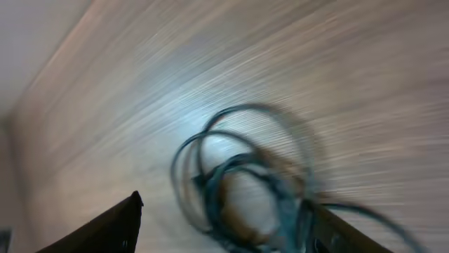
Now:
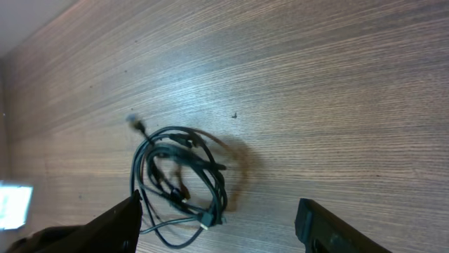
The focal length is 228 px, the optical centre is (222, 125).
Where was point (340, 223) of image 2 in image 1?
on the gripper
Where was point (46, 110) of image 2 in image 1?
[49, 157]
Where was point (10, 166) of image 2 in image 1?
[27, 218]
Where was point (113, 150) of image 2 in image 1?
[114, 182]
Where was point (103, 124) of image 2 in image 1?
[100, 158]
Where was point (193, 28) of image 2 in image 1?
[162, 44]
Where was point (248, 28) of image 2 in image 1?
[213, 30]
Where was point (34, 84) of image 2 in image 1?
[35, 134]
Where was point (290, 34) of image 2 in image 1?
[253, 25]
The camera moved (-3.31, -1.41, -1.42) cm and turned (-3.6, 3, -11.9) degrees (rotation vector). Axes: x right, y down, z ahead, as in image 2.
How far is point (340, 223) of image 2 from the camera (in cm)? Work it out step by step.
In image 1: it moves with the camera, so can't triangulate
Depth ≈ 7.0 cm
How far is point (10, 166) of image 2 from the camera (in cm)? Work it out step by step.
In image 1: (27, 218)
Lens distortion: small
With the camera's turn undone = (27, 218) rotated by (3.6, -3, 11.9) degrees = (-5, 162)
Disparity in x = -5 − 10 = -15 px
Pixels from centre = -5 − 222 = -227 px
Depth = (focal length × move right − pixels from centre × move ahead) / disparity = (228 × (-3.31) − (-227) × (-1.42)) / (-15) = (-754.68 − 322.34) / (-15) = -1077.02 / (-15) = 71.8 cm
